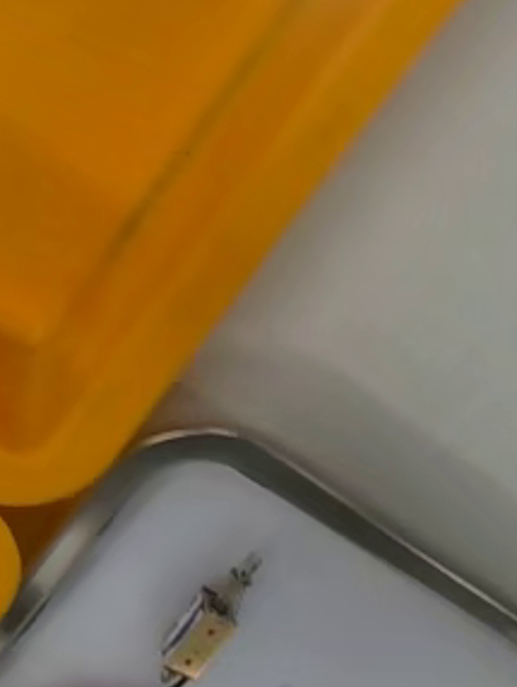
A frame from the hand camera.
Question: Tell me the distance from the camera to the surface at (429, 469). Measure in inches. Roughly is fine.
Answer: 14 inches

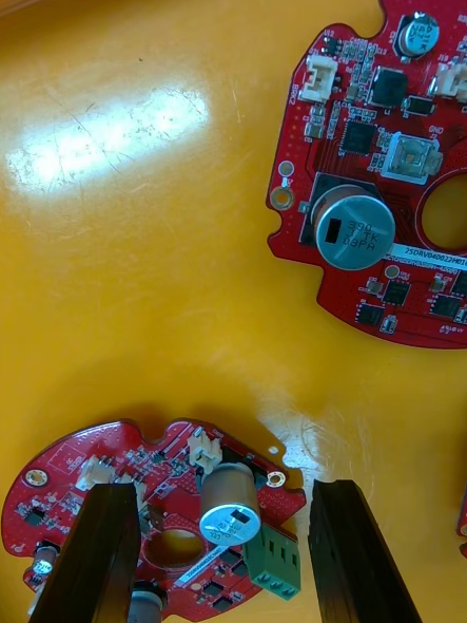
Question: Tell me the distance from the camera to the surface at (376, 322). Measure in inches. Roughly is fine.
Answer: 4 inches

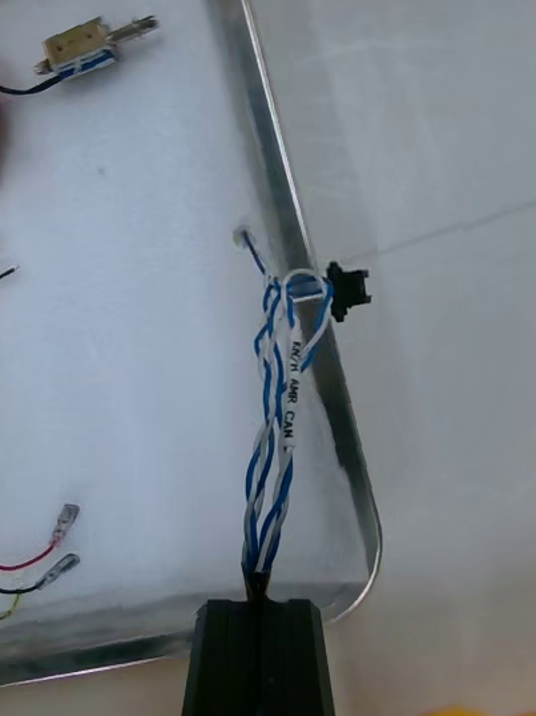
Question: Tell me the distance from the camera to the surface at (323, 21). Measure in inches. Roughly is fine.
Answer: 10 inches

